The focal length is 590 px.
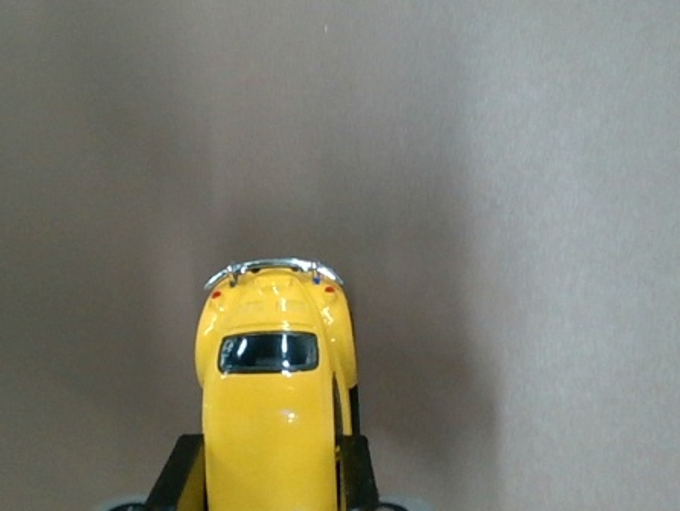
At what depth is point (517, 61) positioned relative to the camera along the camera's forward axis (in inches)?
6.77

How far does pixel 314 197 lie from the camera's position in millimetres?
181

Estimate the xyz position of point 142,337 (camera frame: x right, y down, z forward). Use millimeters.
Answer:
(-65, 27, 191)

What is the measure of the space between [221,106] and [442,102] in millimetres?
68

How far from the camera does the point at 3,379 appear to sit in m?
0.199

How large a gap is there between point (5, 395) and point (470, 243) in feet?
0.541

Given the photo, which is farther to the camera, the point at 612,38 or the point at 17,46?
the point at 17,46

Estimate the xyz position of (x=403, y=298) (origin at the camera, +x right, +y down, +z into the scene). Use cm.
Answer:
(1.9, 1.3, 18.0)

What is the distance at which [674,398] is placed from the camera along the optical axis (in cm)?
17.3

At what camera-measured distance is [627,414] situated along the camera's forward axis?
0.175 meters

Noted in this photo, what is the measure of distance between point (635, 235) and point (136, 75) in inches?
6.25

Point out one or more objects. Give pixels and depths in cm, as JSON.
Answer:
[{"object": "car", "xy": [270, 408], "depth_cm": 14.8}]

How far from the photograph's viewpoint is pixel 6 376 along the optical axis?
0.652 feet

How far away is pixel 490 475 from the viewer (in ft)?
0.592

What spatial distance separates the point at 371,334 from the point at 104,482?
10.5cm

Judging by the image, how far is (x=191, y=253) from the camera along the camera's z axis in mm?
187
